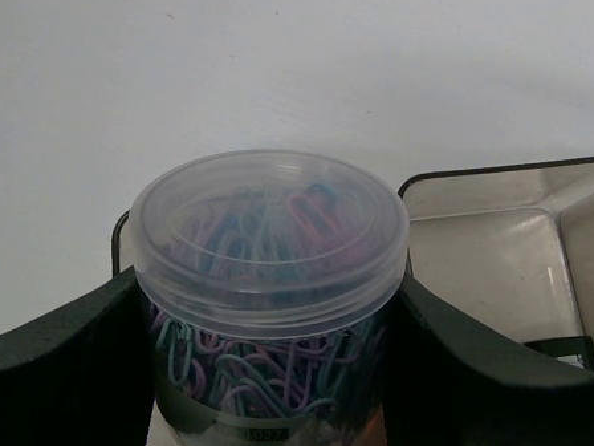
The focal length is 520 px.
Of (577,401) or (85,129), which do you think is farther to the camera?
(85,129)

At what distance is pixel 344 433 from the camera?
0.108 m

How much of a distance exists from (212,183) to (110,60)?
4.76 inches

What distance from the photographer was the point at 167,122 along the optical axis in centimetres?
21.2

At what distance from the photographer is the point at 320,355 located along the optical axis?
97mm

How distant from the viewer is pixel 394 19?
0.734ft

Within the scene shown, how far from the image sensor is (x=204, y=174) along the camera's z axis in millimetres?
134

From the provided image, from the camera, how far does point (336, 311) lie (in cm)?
9.8

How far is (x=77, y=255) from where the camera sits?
20.0cm

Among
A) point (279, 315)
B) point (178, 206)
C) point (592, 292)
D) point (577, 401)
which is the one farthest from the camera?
point (592, 292)

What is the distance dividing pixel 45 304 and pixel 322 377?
0.140 meters

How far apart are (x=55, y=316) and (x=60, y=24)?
0.566ft

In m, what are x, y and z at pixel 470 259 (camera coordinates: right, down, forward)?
(0.067, 0.014, 0.202)

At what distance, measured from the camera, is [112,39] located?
0.220 metres

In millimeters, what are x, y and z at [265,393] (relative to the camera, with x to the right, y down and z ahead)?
(-6, 31, 97)

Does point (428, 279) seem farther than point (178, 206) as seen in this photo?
Yes

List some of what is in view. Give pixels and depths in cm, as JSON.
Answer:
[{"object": "bare floor", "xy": [505, 262], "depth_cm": 20.2}]

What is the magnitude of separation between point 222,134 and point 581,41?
6.36 inches
